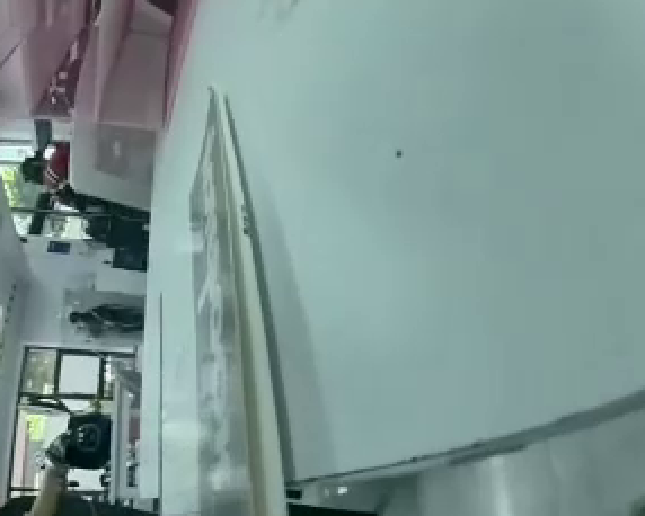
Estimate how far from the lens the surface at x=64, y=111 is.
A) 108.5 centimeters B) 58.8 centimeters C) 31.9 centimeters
C
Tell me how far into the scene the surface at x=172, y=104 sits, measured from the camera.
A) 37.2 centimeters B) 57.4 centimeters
A
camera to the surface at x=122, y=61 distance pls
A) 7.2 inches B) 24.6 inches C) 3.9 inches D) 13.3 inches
D
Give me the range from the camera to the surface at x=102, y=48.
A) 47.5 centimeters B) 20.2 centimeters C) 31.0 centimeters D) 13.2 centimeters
C
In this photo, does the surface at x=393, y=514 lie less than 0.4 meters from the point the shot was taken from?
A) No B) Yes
A
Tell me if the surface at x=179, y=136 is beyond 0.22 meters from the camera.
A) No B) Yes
B
